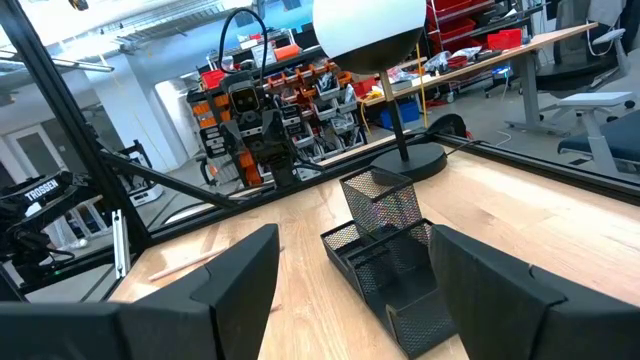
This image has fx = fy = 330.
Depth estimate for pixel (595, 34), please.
roughly 256.7 centimeters
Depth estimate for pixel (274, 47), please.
roughly 232.8 centimeters
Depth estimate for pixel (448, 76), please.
roughly 230.1 centimeters
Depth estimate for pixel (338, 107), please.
roughly 222.6 centimeters
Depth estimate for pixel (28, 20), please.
roughly 59.5 centimeters
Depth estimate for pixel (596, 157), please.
roughly 129.1 centimeters
